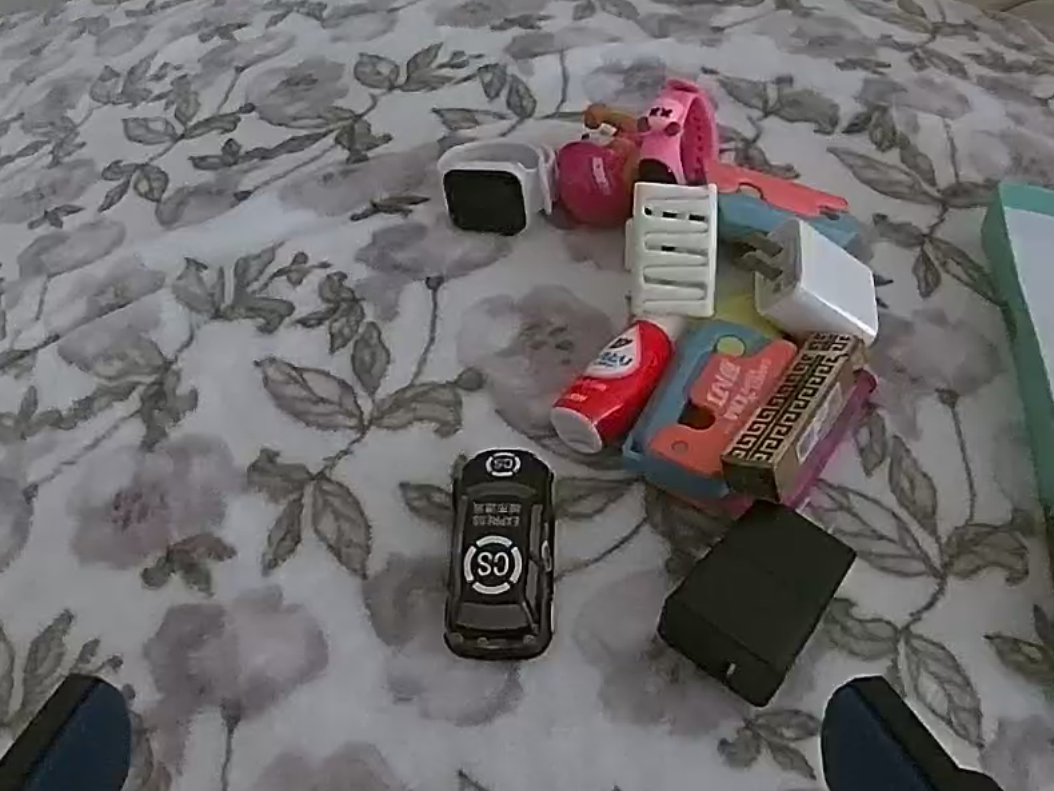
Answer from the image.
Question: Which direction, left or right as seen in the image, should the black toy car be nudged to get it farther from the black charger block @ [745, 612]?
[a] left
[b] right
Answer: [a] left

Question: If the white charger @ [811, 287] were pushed to the left in the image, would it end up nearer the photo's centre?
[a] yes
[b] no
Answer: [a] yes

Question: Hit the white charger sideways toward the nearest side edge of the frame. Which way is that, right or left?
[a] right
[b] left
Answer: [a] right

Question: If this image loads line by line from the bottom up, which of the white charger or the black charger block @ [745, 612] appears on screen first?
[a] the white charger
[b] the black charger block
Answer: [b] the black charger block

Question: Would moving the gripper leftward in the image take it from the black toy car toward the black charger block @ [745, 612]?
[a] yes
[b] no
Answer: [b] no

